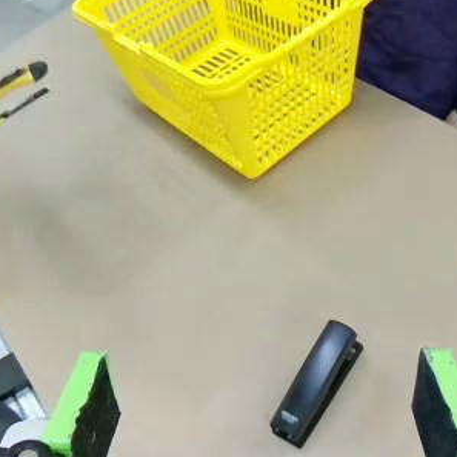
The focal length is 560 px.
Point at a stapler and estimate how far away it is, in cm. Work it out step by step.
Position in the image: (319, 380)
Opposite edges: (282, 439), (349, 328)
Size in the image = sqrt((349 - 282)**2 + (439 - 328)**2) = 130 px
Physical size ~ 11.7 cm
Distance from the camera = focal length * physical size / size in the image = 560 * 11.7 / 130 = 50.4 cm
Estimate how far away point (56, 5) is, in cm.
316.7
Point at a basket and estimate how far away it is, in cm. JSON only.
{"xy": [273, 100], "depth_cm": 61.8}
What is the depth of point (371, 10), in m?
0.735
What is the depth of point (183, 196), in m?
0.711
